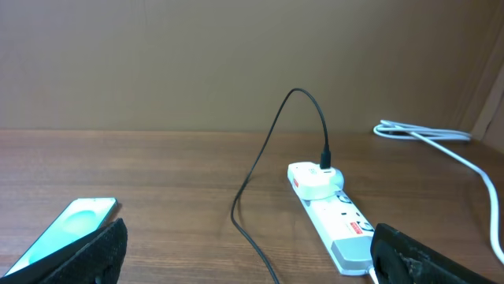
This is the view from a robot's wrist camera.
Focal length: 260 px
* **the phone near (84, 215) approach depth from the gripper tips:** 8.1 in.
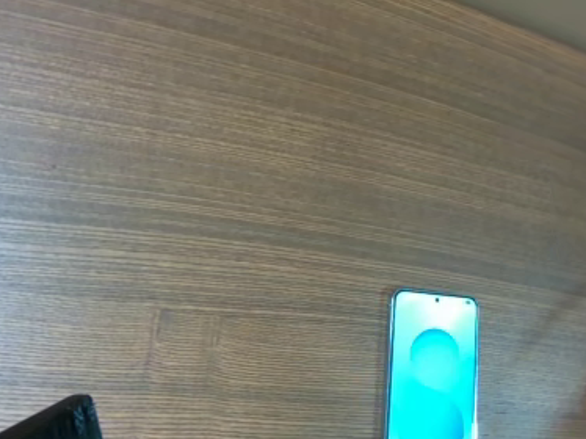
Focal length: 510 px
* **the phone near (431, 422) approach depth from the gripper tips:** 7.6 in.
